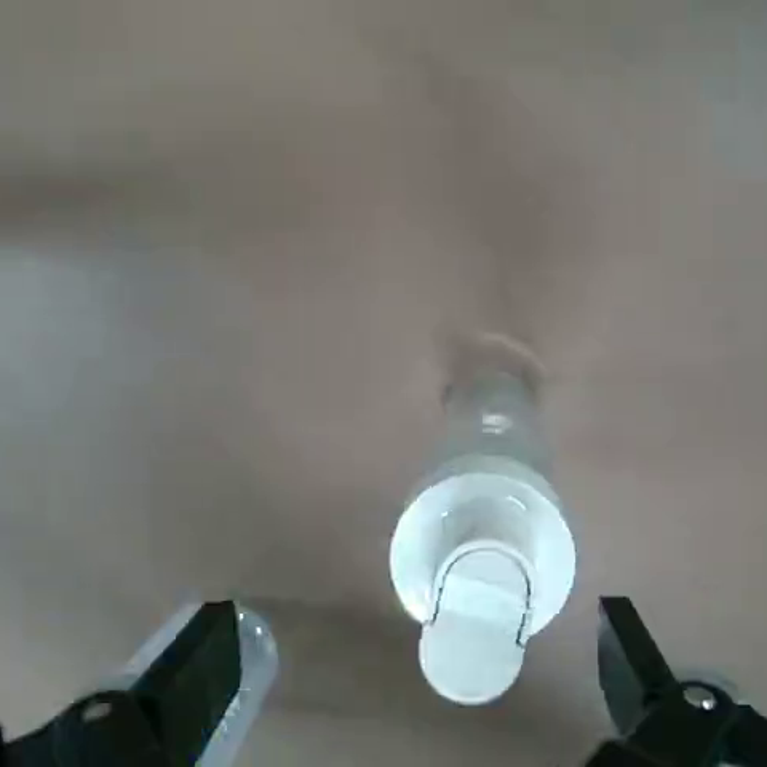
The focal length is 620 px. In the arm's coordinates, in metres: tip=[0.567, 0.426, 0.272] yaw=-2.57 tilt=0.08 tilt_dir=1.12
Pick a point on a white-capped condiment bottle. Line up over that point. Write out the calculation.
White-capped condiment bottle: at (483, 552)
Going straight down, the gripper lands at: (432, 573)
Offset right in the image ≈ 0.014 m
Offset up in the image ≈ 0.007 m
Image right, in the arm's axes = (cos(yaw), sin(yaw)) = (cos(-2.57), sin(-2.57)) = (-0.841, -0.541)
Image up, in the arm's axes = (-sin(yaw), cos(yaw)) = (0.541, -0.841)
Move = offset right × image right + offset up × image up = 0.014 × (-0.841, -0.541) + 0.007 × (0.541, -0.841) = (-0.008, -0.013) m
New position = tip + move = (0.567, 0.426) + (-0.008, -0.013) = (0.559, 0.413) m
Length of the move = √((-0.008)² + (-0.013)²) = 0.015 m
Lined up before the move (within 0.02 m)? 0.015 < 0.02, so yes
